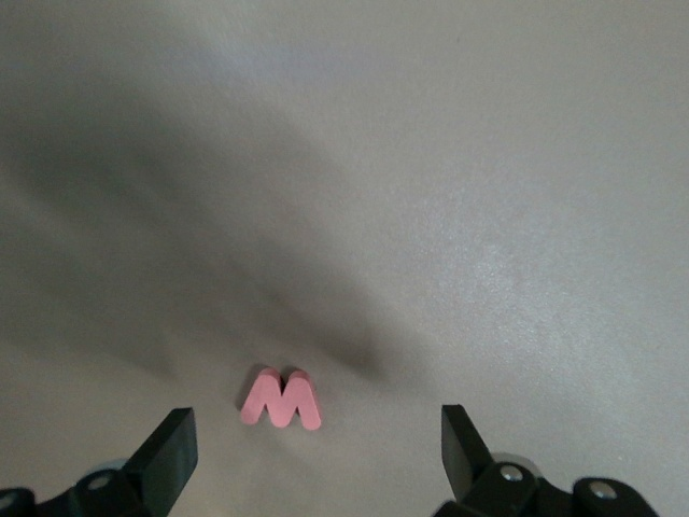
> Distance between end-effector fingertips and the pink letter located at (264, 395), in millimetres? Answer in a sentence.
Measured from the fingertips, the pink letter located at (264, 395) is 32 millimetres away.
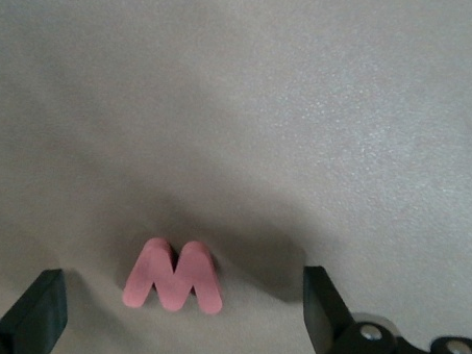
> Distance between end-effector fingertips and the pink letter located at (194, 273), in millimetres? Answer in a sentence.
Measured from the fingertips, the pink letter located at (194, 273) is 23 millimetres away.
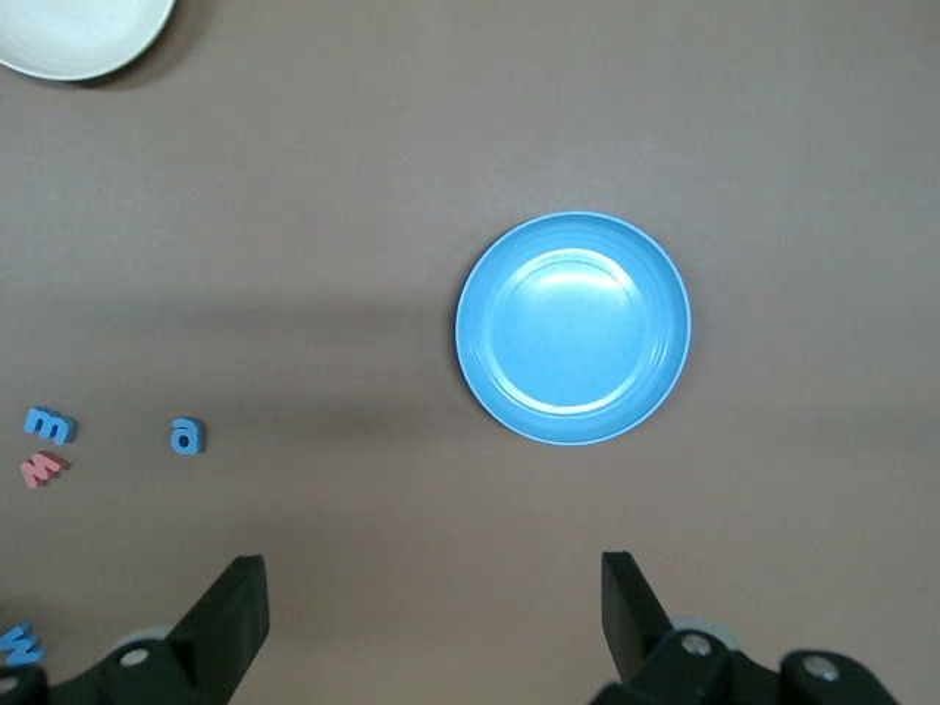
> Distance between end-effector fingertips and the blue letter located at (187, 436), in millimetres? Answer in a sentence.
Measured from the fingertips, the blue letter located at (187, 436) is 421 millimetres away.
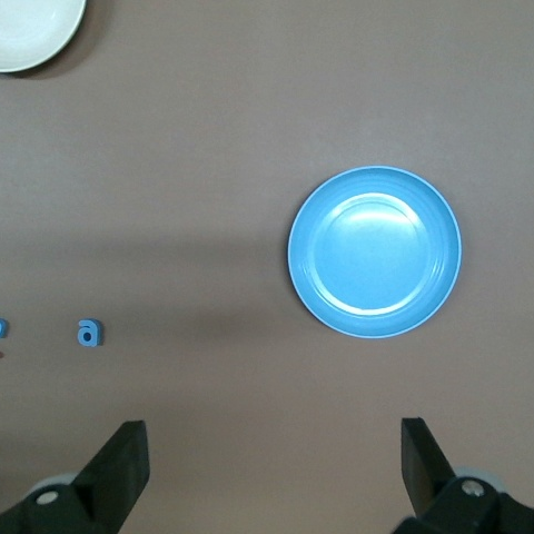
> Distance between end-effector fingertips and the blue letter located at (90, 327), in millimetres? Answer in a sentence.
Measured from the fingertips, the blue letter located at (90, 327) is 429 millimetres away.
